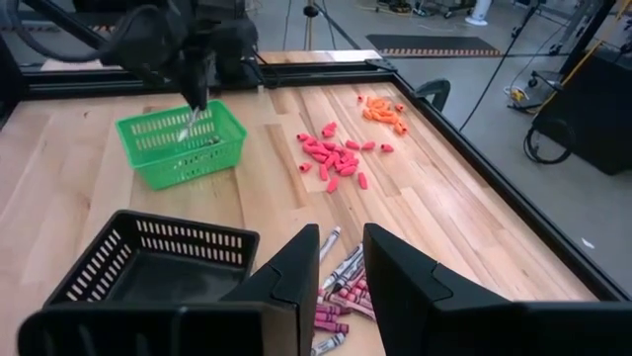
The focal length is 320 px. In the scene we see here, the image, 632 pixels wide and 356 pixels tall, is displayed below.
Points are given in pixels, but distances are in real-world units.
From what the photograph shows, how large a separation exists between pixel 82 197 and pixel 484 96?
285.4 cm

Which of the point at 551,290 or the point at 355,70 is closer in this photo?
the point at 551,290

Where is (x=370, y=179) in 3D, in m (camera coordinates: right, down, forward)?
(0.085, -0.002, 0.492)

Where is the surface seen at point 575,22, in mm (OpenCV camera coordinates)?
(2690, -1639, 3279)

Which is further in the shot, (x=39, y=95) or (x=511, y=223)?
(x=39, y=95)

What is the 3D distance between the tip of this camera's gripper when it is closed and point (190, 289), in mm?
283

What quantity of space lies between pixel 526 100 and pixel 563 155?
797 mm

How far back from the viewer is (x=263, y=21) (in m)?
3.153

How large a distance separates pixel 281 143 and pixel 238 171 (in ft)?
0.313

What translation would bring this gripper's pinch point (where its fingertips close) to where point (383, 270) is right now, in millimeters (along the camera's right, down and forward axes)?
(8, 5, -25)

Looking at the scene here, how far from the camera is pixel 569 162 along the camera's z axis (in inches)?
80.34

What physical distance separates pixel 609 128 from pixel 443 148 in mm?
1995

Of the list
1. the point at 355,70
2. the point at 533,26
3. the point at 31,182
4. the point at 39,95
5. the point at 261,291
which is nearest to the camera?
the point at 261,291

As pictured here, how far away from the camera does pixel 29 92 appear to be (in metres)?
0.541

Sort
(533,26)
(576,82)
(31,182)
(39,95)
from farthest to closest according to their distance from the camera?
1. (533,26)
2. (576,82)
3. (39,95)
4. (31,182)

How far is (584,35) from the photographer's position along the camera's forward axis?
108.11 inches

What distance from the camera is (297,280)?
6.7 cm

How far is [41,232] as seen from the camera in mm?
363

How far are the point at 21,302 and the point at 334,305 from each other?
306 mm

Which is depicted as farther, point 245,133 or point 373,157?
point 373,157

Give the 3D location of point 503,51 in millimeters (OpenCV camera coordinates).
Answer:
(1997, -1368, 3370)

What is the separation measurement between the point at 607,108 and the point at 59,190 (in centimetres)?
251.8

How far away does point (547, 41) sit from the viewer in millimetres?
3537

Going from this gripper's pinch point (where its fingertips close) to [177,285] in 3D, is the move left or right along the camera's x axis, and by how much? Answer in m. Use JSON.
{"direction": "left", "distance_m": 0.156}

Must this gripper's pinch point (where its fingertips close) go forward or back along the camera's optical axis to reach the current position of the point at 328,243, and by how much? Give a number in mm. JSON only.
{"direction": "forward", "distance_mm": 282}

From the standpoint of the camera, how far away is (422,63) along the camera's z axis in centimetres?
290.0

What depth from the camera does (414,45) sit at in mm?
3186
